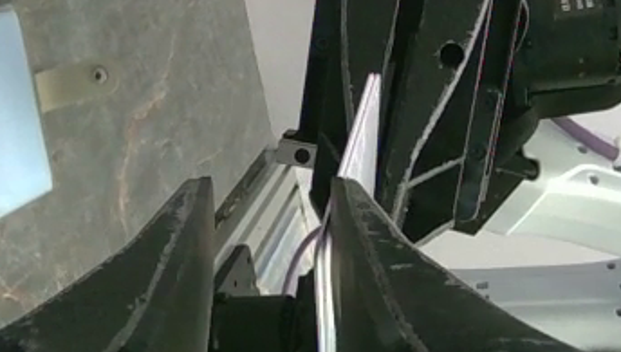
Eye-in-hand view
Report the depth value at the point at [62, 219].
About 44.2 centimeters from the camera.

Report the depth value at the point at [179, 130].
About 60.7 centimeters from the camera.

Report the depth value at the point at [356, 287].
About 9.9 centimeters from the camera.

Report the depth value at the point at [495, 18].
About 28.3 centimeters from the camera.

